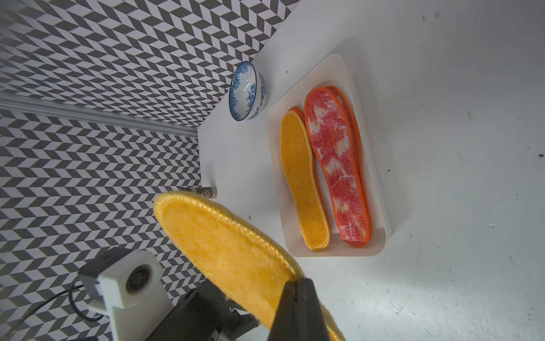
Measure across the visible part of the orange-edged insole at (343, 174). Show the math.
True size ≈ 23.0 cm
Endpoints: (322, 87), (360, 245)
Size in the image = sqrt((360 - 322)^2 + (245 - 87)^2) = 163 px
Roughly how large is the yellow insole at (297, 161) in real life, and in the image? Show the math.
True size ≈ 23.2 cm
Endpoints: (287, 112), (317, 249)
Size in the image = sqrt((317 - 287)^2 + (249 - 112)^2) = 140 px
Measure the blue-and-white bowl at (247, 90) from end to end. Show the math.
True size ≈ 12.6 cm
Endpoints: (243, 62), (250, 119)
Size in the image = sqrt((250 - 243)^2 + (119 - 62)^2) = 57 px
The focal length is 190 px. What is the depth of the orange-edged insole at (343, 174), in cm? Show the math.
Distance = focal length * true size / size in the image = 190 * 23.0 / 163 = 26.8 cm
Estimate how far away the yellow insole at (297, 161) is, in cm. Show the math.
Distance = focal length * true size / size in the image = 190 * 23.2 / 140 = 31.5 cm
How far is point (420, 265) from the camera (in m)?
0.230
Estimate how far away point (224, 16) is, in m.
0.404
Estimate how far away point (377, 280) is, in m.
0.265
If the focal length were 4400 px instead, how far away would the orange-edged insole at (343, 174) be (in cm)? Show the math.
Distance = focal length * true size / size in the image = 4400 * 23.0 / 163 = 620.9 cm
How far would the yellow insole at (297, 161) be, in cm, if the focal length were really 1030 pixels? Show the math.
Distance = focal length * true size / size in the image = 1030 * 23.2 / 140 = 170.7 cm
